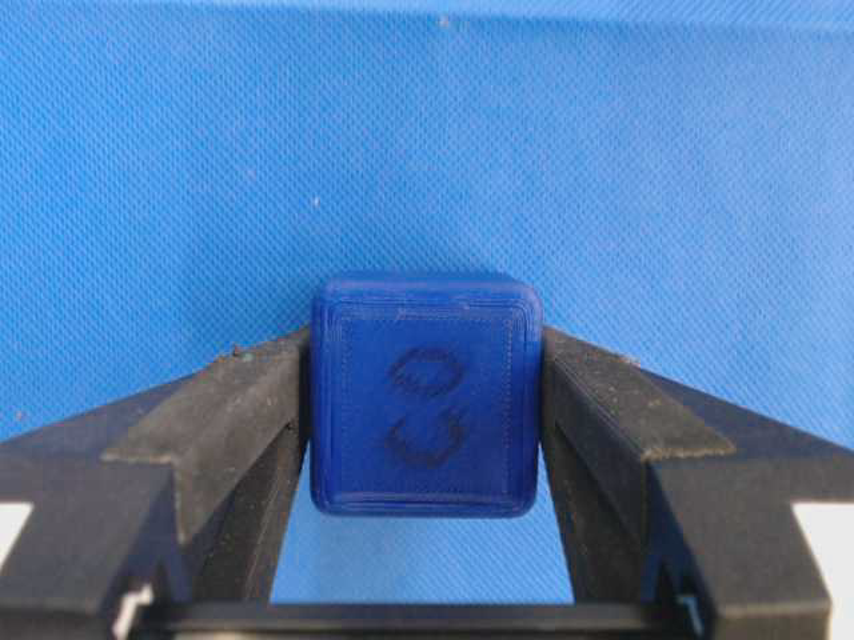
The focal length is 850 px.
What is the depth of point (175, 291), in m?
0.175
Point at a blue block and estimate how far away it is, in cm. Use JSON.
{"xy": [424, 360], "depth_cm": 13.4}
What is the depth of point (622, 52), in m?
0.171
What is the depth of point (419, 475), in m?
0.136
